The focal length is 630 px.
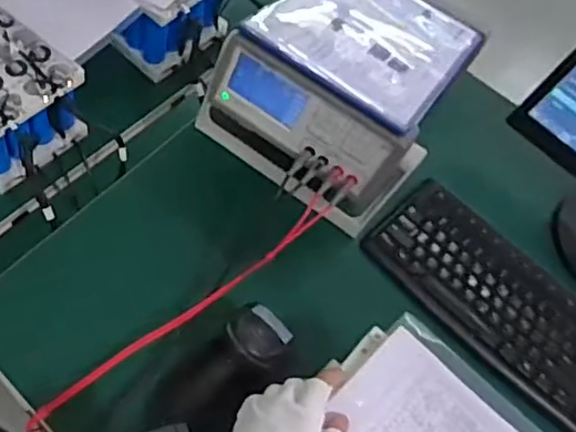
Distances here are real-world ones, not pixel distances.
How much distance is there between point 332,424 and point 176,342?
0.695 ft

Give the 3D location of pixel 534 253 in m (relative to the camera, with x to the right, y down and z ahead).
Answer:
(0.322, 0.050, 0.963)

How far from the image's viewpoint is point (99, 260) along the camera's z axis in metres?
0.773

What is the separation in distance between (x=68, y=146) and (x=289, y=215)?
39.1 cm

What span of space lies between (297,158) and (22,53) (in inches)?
16.84

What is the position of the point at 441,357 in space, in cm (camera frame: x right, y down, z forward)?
(13.6, 13.2, 64.3)

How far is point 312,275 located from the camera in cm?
83.8

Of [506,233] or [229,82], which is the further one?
[506,233]

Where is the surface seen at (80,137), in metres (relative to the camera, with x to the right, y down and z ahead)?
(-0.336, -0.127, 0.971)

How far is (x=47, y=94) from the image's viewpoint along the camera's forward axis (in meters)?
0.833

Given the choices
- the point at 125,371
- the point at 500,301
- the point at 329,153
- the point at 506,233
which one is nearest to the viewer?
the point at 125,371

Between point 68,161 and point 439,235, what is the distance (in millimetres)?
551

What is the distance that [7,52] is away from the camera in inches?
33.10

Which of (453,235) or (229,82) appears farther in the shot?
(453,235)

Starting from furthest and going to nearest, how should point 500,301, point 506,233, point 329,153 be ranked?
point 506,233 → point 500,301 → point 329,153

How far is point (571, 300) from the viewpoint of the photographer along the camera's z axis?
874 mm

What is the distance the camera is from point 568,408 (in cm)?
81.5

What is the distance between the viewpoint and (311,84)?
0.724 m

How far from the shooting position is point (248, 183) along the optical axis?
0.834 meters

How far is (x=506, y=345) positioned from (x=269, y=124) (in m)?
0.387

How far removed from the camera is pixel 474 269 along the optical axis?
865 mm

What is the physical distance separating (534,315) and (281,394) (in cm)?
40.9

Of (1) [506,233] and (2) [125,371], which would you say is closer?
(2) [125,371]
